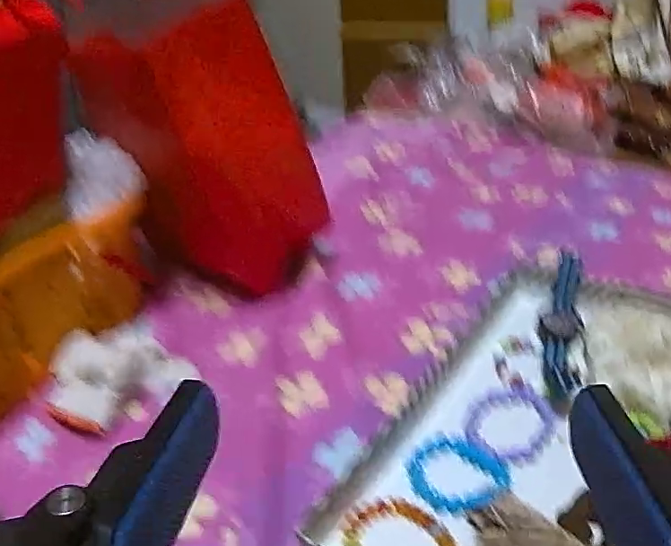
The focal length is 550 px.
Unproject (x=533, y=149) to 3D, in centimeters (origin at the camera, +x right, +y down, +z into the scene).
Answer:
(32.9, -20.7, 86.8)

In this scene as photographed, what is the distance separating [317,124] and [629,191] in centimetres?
121.2

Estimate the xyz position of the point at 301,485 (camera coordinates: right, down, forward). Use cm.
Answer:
(-2.3, 13.5, 33.4)

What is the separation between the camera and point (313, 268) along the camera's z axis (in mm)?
553

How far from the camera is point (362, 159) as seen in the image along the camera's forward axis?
0.785 meters

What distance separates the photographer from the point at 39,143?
1.304 ft

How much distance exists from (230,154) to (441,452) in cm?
27.7

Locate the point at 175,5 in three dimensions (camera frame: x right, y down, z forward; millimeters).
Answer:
(-134, -213, 397)

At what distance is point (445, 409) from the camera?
378 mm

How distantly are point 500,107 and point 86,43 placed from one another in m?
0.826

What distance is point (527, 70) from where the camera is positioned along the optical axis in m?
1.023

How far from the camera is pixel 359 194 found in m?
0.710

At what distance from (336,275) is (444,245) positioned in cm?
12.9

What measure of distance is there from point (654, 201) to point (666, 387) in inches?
16.84

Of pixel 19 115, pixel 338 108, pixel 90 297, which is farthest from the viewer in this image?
pixel 338 108

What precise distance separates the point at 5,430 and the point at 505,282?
443 mm

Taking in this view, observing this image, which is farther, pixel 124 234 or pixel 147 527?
pixel 124 234

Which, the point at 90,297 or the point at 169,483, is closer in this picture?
the point at 169,483

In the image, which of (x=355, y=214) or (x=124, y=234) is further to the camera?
(x=355, y=214)

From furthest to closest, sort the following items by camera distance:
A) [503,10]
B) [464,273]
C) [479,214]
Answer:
1. [503,10]
2. [479,214]
3. [464,273]

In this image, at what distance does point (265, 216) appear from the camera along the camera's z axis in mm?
480

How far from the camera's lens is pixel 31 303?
403 mm

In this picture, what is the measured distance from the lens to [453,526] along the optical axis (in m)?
0.293
